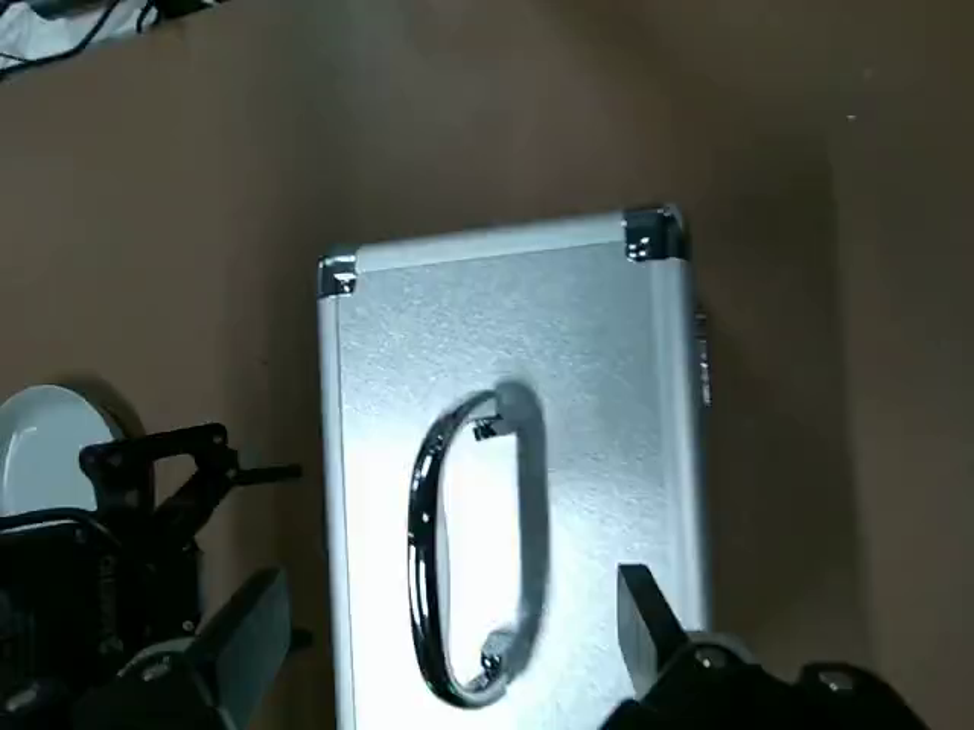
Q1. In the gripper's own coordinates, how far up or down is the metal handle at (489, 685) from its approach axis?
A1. Shift 7 cm down.

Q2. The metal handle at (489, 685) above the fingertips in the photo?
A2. No.

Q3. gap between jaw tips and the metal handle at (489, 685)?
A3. 9 cm in a straight line.

